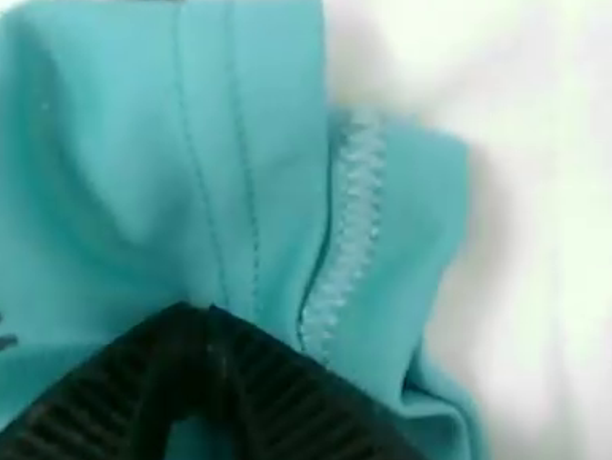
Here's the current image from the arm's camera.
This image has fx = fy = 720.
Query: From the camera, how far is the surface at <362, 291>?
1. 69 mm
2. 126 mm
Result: 2.
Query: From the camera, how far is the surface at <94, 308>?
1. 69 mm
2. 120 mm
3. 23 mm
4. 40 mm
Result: 2.
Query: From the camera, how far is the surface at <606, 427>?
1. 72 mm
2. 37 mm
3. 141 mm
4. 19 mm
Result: 3.
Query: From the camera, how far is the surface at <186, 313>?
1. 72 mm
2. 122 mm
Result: 2.
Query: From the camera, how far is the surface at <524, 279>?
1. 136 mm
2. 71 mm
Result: 1.
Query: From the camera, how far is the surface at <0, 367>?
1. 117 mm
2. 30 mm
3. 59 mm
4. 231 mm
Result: 1.
